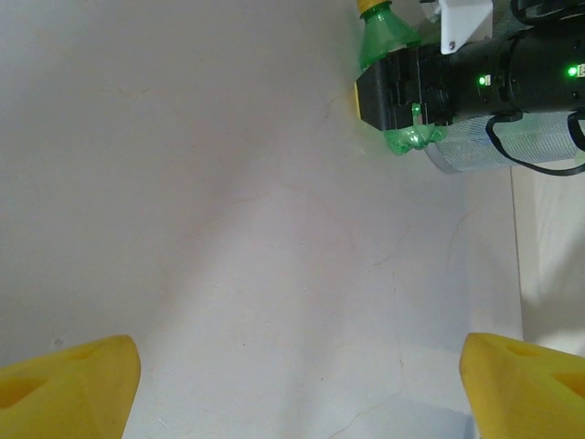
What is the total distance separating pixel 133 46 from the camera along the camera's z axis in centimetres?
20.7

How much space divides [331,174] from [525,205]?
63.3 cm

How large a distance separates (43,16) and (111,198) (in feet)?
0.311

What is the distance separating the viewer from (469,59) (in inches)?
10.34

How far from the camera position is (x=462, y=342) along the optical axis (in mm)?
472

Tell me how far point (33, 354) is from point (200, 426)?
10.1cm

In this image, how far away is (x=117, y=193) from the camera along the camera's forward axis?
0.631ft

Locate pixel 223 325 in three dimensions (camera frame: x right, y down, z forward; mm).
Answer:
(-44, 68, 229)

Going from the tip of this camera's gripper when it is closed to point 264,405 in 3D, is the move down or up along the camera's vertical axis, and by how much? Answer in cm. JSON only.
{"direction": "down", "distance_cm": 9.2}

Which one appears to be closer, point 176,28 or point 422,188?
point 176,28

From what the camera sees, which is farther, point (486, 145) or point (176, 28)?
point (486, 145)

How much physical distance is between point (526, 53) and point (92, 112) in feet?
0.860

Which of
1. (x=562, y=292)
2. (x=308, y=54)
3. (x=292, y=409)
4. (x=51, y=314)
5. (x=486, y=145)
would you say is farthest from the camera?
(x=562, y=292)

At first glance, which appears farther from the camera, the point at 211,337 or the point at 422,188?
the point at 422,188

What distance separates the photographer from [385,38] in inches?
13.37

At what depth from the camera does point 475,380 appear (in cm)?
8.7

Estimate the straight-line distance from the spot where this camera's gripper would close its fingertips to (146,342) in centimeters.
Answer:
13.3

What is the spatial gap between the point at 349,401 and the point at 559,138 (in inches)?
13.42

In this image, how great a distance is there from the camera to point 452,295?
46.3cm

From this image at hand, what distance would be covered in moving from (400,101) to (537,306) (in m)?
0.633

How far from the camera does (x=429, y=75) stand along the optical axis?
281 mm

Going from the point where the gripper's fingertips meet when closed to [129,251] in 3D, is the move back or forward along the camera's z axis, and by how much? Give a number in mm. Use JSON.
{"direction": "forward", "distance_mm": 100}

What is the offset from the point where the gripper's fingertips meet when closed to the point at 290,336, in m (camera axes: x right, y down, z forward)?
(-0.004, 0.052, 0.173)

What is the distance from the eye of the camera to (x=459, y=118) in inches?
11.75

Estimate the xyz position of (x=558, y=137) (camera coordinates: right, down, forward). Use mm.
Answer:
(279, -85, 373)

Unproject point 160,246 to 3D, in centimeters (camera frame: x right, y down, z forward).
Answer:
(-7.6, 1.6, 20.6)

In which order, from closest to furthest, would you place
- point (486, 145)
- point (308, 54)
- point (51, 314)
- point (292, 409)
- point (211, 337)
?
point (51, 314) < point (211, 337) < point (292, 409) < point (308, 54) < point (486, 145)
